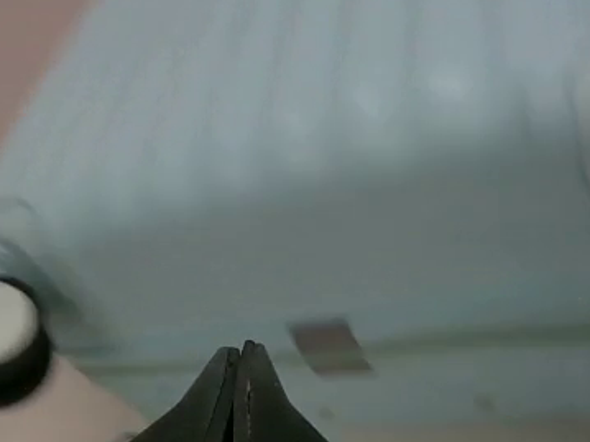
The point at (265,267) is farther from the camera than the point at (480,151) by 59 mm.
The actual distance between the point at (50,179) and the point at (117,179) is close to 43 mm.
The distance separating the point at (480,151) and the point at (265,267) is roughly 111 mm.
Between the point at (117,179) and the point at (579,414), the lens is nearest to the point at (117,179).
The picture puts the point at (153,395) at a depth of 413 mm.
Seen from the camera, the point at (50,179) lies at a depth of 316 mm.
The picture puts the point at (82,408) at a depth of 570 mm.
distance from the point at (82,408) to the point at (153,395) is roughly 196 mm
